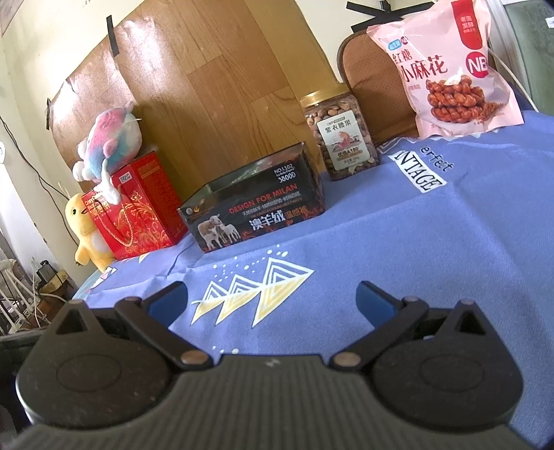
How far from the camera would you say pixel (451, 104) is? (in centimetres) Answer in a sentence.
Measured from the camera, pixel (451, 104) is 30.4cm away.

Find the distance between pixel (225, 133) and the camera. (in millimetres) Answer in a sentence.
From the viewpoint of this photo, pixel (225, 133) is 508mm away.

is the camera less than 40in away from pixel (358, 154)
Yes

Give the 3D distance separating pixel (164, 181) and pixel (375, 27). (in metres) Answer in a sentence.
The estimated distance from pixel (375, 27) to pixel (164, 181) is 0.523m.

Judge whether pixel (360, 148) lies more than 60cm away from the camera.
No

